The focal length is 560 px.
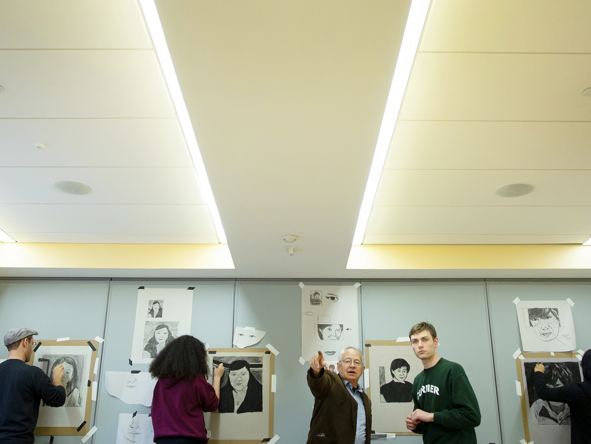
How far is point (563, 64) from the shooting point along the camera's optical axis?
96.3 inches

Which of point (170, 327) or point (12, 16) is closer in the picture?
point (12, 16)

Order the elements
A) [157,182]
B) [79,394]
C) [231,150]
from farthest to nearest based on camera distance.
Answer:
[79,394], [157,182], [231,150]

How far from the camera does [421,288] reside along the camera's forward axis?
4860 mm

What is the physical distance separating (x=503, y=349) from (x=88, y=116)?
12.1 ft

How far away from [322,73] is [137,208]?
89.0 inches

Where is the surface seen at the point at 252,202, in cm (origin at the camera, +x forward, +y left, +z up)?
(326, 25, 12)

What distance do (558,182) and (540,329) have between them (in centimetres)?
167

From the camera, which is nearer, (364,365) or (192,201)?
(192,201)

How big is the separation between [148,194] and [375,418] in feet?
8.17

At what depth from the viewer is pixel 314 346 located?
4680 millimetres

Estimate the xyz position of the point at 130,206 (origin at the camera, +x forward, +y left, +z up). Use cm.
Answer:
(393, 117, 11)

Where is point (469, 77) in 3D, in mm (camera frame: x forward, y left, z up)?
(2535, -796, 659)

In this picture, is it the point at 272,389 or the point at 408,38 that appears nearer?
the point at 408,38

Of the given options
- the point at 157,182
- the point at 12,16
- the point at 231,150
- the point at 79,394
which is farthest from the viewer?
the point at 79,394

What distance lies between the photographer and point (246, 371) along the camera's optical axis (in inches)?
181

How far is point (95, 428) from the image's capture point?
4.43 meters

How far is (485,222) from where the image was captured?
4213 millimetres

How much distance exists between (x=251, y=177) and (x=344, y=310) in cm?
219

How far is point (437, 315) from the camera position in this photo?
4.76 m

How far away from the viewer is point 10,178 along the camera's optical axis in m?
3.53

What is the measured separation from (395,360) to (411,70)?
2.83m

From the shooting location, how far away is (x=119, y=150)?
3161mm
